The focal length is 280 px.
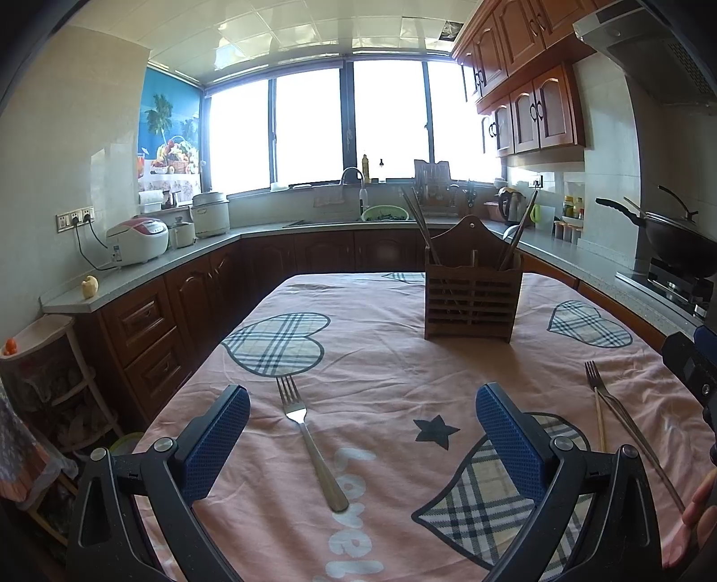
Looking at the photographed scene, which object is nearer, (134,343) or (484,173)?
(134,343)

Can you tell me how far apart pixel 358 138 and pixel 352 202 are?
52.4 centimetres

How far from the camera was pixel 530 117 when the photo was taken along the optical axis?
3.797 feet

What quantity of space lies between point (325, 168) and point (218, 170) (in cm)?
93.2

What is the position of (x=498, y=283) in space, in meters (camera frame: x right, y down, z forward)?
(0.185, -0.027, 0.348)

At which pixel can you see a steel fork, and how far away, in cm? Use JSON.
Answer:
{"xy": [309, 441], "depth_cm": 24.9}

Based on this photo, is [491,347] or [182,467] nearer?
[182,467]

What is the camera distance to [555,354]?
0.34 metres

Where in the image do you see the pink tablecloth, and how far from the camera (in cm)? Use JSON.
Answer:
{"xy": [385, 372], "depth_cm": 35.3}

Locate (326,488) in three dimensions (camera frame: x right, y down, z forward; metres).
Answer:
(-0.027, 0.150, 0.198)

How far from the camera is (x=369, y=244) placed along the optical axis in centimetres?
146.5

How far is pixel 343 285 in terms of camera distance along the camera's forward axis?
67.8cm

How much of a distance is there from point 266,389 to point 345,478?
0.517 feet

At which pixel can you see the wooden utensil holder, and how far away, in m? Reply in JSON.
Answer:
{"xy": [470, 298], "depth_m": 0.374}

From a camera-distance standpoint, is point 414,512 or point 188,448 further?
point 414,512

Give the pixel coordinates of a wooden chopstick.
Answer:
[599,421]

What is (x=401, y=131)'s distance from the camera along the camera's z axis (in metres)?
1.81

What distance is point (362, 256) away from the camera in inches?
58.15

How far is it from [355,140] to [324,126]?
273 mm

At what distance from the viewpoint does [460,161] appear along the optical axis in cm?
182.3

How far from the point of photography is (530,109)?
113.3 cm
